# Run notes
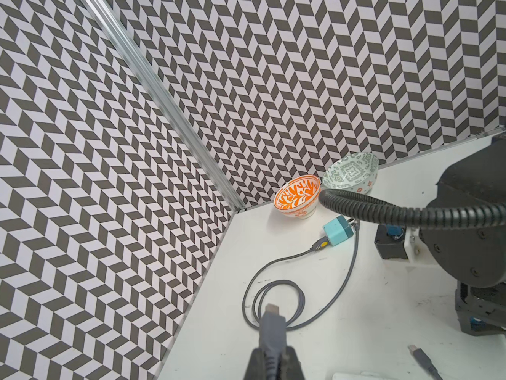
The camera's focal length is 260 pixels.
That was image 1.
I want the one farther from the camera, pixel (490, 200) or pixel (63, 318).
pixel (63, 318)

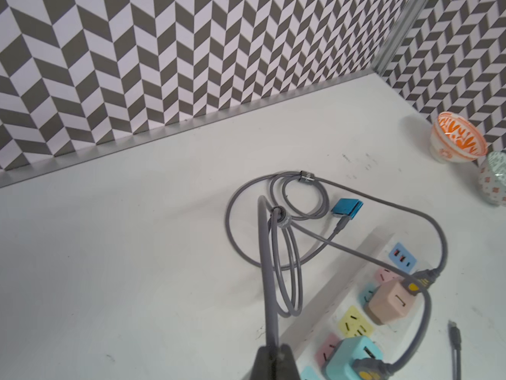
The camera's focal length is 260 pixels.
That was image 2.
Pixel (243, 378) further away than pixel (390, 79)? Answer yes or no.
no

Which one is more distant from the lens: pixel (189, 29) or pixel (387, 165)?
pixel (387, 165)

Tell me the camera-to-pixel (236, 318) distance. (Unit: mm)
285 mm

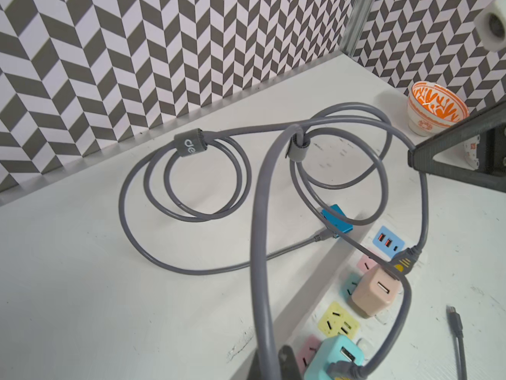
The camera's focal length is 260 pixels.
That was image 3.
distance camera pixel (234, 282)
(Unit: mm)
293 mm

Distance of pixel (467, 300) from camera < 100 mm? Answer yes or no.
no

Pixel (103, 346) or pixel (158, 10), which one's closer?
pixel (103, 346)

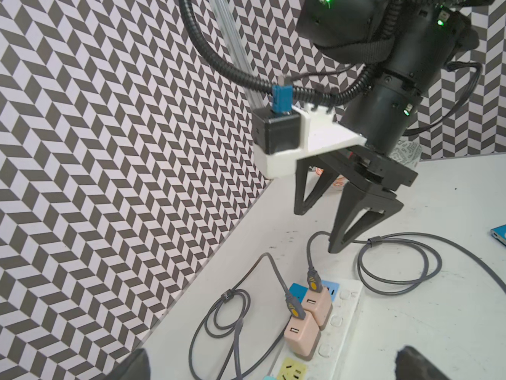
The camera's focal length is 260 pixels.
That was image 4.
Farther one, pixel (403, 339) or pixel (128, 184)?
pixel (128, 184)

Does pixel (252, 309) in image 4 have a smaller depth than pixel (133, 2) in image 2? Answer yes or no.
no

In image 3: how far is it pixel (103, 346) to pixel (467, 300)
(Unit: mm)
434 mm

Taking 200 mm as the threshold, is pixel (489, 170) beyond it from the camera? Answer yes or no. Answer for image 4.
yes

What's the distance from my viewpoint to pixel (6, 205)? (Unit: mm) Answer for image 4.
380 mm

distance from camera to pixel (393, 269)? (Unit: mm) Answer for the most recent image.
401 mm

